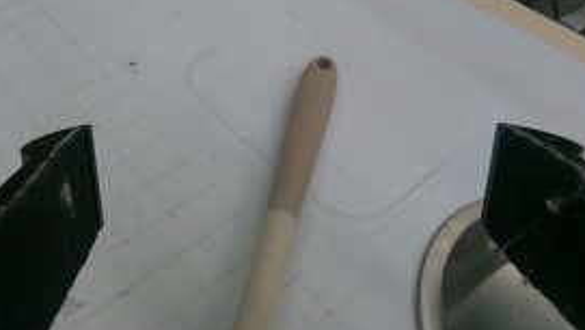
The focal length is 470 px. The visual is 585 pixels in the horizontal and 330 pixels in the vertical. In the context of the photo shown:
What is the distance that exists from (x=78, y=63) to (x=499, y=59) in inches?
10.73

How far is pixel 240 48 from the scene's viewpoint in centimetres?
29.3

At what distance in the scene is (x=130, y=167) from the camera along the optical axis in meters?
0.224

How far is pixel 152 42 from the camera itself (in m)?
0.284

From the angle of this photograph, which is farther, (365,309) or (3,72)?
(3,72)

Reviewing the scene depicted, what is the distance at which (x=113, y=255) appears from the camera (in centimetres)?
19.6

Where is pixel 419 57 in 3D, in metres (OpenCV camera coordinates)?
(0.083, -0.072, 0.315)

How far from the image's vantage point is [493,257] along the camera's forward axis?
0.737 ft

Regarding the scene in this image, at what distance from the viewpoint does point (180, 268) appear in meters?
0.198

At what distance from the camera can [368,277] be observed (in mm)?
211

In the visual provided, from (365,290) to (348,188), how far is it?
52 millimetres

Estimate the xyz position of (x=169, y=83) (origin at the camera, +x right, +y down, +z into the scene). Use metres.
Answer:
(-0.072, -0.048, 0.264)

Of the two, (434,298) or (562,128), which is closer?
(434,298)

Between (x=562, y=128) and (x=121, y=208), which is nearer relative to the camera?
(x=121, y=208)

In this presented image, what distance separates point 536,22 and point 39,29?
35.9 centimetres

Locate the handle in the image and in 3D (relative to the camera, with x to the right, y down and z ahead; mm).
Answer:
[288,186], at (-3, 9, 211)

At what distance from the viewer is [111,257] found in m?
0.195
